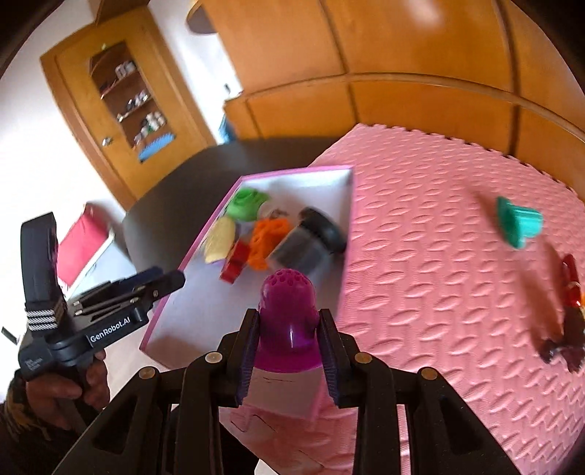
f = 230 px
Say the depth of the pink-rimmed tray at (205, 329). about 21.9 cm
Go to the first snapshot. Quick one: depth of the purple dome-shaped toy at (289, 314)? about 10.7 cm
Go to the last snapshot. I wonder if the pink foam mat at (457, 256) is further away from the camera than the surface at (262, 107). no
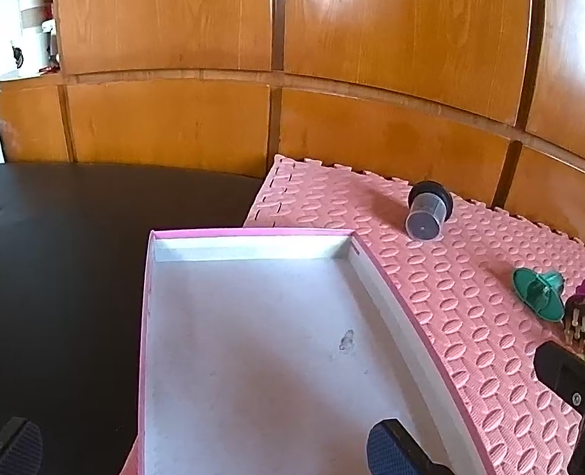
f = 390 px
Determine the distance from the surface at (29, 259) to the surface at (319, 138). about 44.5 cm
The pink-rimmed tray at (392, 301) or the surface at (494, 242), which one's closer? the pink-rimmed tray at (392, 301)
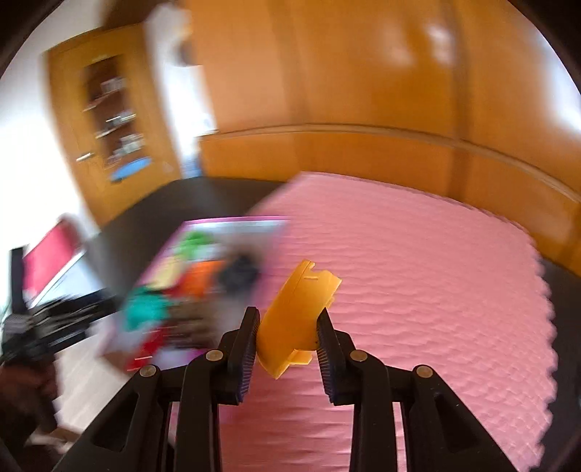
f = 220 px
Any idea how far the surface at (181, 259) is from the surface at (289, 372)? about 24.8 cm
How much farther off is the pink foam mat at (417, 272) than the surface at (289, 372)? about 6.6 cm
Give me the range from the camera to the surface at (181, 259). about 33.7 cm
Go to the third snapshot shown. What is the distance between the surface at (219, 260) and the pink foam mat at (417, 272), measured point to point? about 28.5 cm
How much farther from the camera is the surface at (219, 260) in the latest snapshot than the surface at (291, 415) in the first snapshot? 18.4 cm
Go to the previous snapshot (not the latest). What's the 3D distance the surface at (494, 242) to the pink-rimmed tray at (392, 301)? about 27.5 cm
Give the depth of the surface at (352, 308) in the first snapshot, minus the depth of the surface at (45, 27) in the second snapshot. -46.3 cm
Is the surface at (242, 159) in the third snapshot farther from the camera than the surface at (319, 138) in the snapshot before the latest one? yes
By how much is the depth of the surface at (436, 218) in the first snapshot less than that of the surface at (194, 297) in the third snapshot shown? 5.2 cm
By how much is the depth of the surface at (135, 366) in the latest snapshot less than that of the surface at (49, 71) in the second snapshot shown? 42.8 cm
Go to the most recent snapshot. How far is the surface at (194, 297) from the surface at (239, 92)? about 58.9 cm
